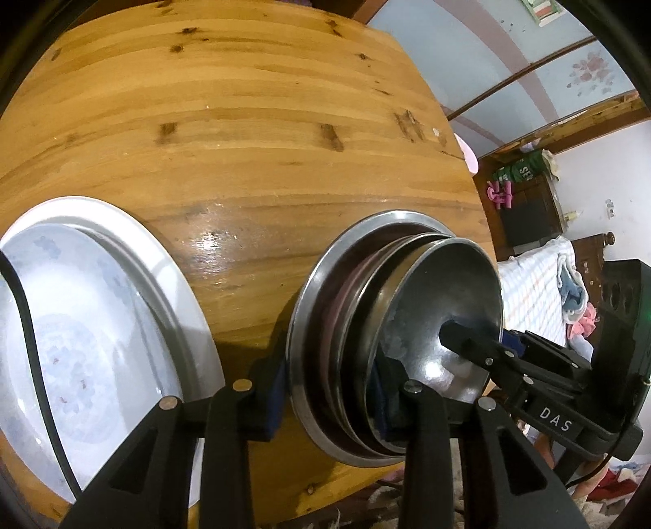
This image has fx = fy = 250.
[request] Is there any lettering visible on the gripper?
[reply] Yes, there is white lettering on it.
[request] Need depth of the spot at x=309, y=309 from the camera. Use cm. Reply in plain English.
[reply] Looks like 10 cm.
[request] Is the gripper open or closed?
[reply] The gripper is open.
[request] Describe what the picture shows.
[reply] A black gripper reaches over a wooden table toward nested metal bowls, with pale plates to the left and a cluttered room in the background.
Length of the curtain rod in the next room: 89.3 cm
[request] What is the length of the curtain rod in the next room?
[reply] 89.3 cm
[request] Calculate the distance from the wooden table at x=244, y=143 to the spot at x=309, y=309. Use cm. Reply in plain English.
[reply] 14 cm
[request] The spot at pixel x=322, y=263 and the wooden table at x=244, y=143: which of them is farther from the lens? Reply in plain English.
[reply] The wooden table at x=244, y=143 is the more distant one.
